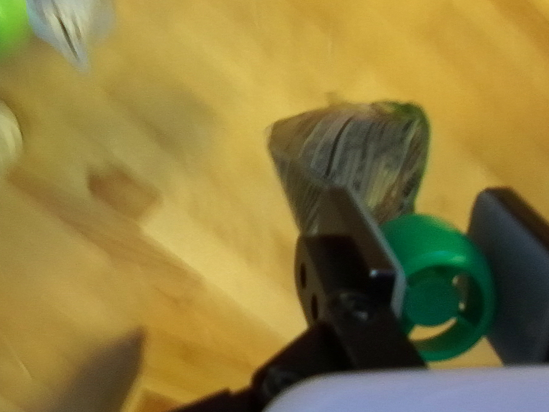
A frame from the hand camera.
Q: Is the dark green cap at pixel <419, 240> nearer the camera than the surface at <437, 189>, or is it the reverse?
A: The dark green cap at pixel <419, 240>.
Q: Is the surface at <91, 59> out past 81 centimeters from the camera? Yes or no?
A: No.
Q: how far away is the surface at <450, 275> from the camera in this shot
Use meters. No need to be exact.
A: Around 0.16 meters.
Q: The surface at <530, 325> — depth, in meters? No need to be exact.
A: Around 0.14 meters.
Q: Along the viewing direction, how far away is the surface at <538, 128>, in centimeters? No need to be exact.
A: Around 41 centimeters.
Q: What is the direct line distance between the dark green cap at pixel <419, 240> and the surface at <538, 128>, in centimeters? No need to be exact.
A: Around 28 centimeters.
